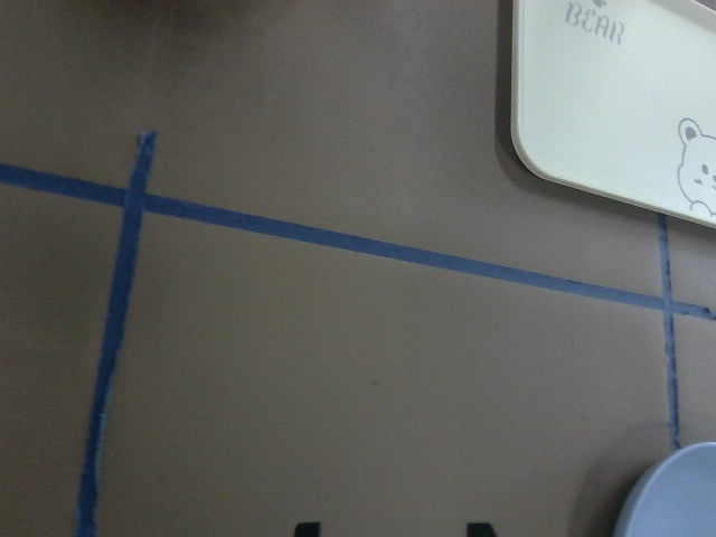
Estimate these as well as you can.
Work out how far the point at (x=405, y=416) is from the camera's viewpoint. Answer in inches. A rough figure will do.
13 inches

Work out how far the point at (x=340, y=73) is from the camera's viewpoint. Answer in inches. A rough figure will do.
13 inches

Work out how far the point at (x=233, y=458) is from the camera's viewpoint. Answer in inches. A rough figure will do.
11 inches

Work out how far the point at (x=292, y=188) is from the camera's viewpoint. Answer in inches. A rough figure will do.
12 inches

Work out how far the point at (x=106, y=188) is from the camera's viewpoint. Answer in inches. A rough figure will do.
11 inches

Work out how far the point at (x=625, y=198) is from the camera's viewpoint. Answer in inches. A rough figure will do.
16 inches

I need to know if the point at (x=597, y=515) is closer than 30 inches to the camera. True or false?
true

